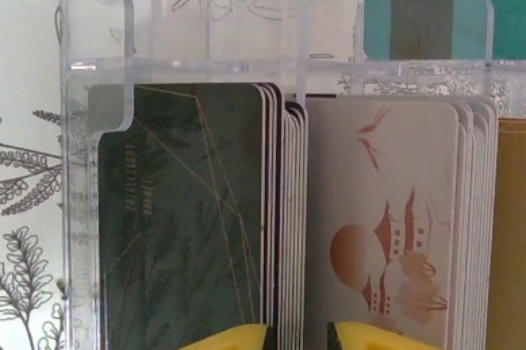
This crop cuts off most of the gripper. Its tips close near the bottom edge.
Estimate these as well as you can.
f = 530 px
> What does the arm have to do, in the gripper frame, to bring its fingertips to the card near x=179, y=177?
left: 0.9 inches, up: 1.0 inches, forward: 0.6 inches
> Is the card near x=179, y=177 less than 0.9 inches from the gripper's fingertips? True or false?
false
